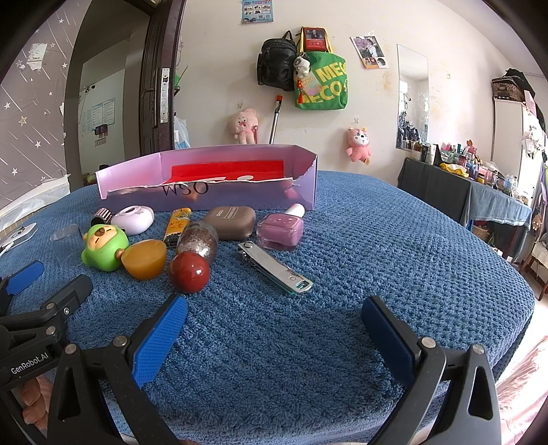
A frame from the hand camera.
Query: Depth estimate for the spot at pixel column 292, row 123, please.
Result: Approximately 116.0 cm.
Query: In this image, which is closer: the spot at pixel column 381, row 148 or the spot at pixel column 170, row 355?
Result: The spot at pixel column 170, row 355.
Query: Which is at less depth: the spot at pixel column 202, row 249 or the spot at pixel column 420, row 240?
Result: The spot at pixel column 202, row 249.
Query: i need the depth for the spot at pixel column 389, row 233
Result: 19.7 cm from the camera.
